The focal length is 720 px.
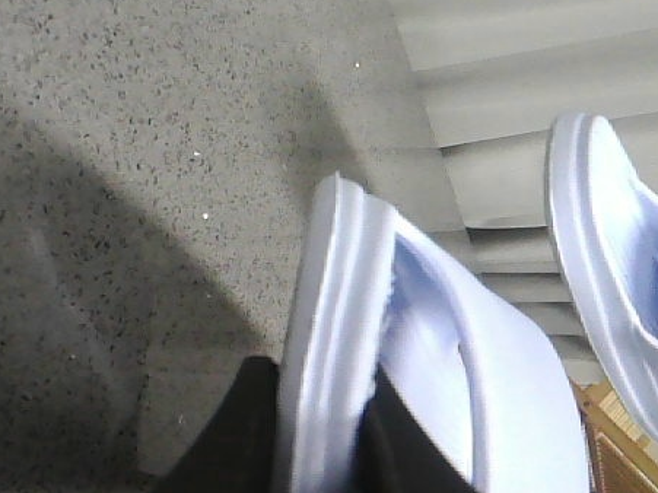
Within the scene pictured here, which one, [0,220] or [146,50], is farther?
[146,50]

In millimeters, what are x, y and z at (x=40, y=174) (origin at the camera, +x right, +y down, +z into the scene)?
(-90, -22, 221)

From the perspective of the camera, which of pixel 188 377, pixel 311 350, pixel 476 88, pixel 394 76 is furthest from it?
pixel 476 88

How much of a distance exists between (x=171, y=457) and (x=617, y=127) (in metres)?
0.634

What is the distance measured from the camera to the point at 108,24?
25.4 cm

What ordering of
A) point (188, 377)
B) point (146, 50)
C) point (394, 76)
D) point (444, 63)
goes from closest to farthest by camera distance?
1. point (146, 50)
2. point (188, 377)
3. point (394, 76)
4. point (444, 63)

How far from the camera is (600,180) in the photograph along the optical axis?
13.27 inches

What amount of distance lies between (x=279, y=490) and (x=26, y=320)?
14.9cm

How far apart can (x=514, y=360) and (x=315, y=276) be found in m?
0.067

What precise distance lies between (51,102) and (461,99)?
56.2 cm

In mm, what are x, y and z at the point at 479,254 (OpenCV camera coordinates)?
(217, 11, 1046)

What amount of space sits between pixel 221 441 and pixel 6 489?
151mm

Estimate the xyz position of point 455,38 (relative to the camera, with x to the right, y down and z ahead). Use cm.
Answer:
(11.5, -18.9, 64.8)

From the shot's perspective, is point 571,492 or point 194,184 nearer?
point 571,492

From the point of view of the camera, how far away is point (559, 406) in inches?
6.19

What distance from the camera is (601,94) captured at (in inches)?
27.31

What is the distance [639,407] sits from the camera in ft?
1.183

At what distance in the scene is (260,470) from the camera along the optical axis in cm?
8.4

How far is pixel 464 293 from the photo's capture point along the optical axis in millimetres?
140

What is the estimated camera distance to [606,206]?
0.335m

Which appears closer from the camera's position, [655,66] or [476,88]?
[655,66]

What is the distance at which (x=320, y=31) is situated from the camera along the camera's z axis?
0.458 meters

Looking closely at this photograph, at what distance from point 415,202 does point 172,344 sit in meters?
0.427
